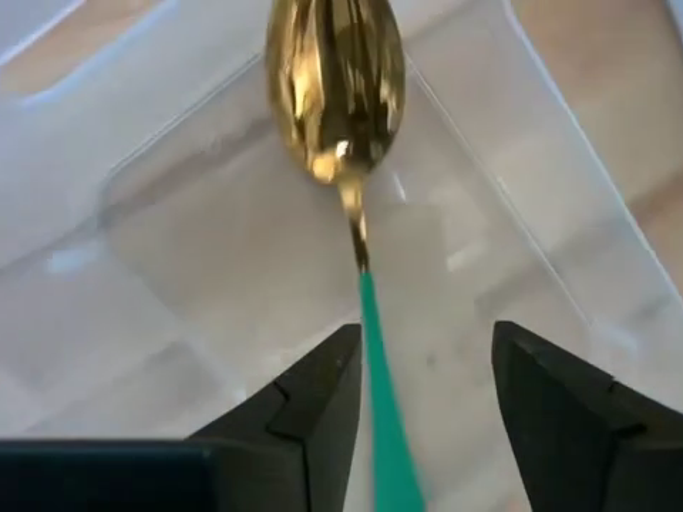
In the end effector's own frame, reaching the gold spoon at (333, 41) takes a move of 24 millimeters to the left, 68 millimeters up and 35 millimeters forward.
